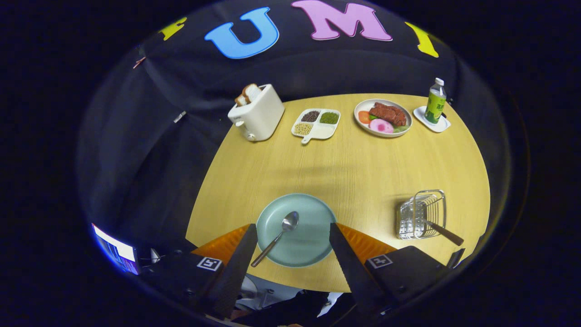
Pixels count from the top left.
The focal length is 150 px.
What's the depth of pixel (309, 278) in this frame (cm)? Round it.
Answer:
about 26 cm
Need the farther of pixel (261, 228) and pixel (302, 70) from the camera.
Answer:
pixel (302, 70)
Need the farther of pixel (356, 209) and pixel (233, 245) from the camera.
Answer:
pixel (356, 209)
